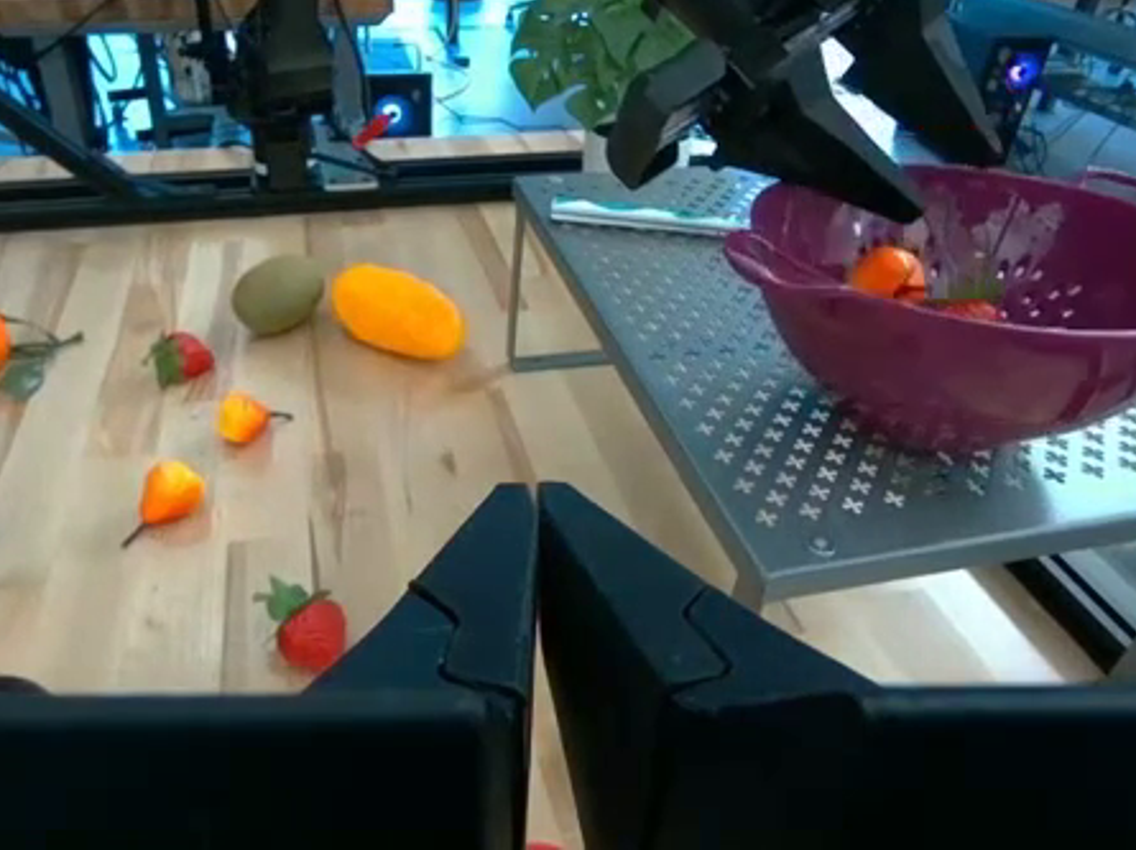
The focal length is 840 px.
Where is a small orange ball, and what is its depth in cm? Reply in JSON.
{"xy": [892, 276], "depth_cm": 32.4}
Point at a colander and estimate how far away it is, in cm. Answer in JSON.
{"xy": [1129, 289], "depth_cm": 29.9}
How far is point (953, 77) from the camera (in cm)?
31.5
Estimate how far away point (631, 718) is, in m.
0.066
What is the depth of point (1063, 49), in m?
3.042
